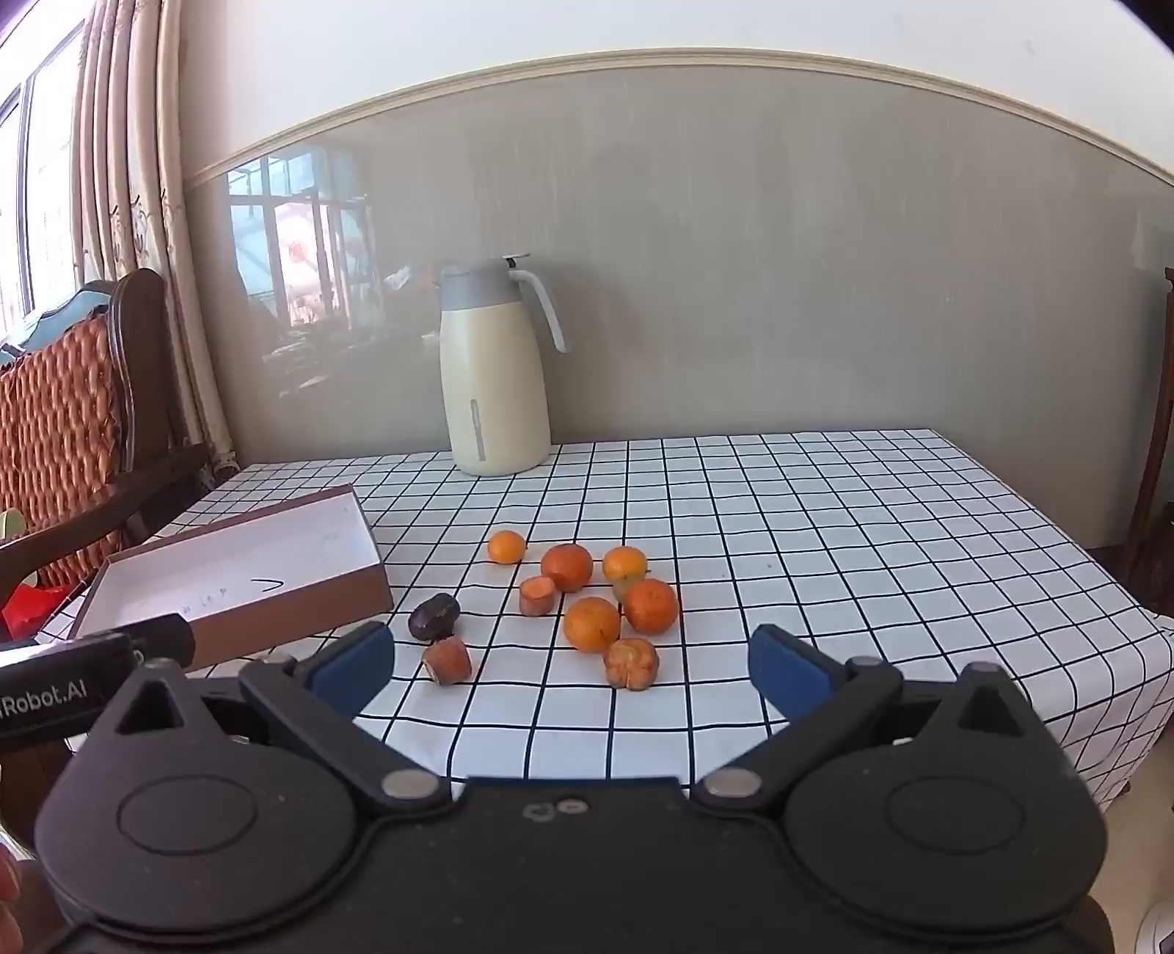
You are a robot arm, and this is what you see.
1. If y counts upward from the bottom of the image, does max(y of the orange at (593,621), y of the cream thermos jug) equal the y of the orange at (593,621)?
no
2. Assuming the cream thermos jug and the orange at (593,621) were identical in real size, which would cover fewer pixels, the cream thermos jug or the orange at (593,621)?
the cream thermos jug
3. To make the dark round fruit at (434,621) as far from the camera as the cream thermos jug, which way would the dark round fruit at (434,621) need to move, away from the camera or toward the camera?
away from the camera
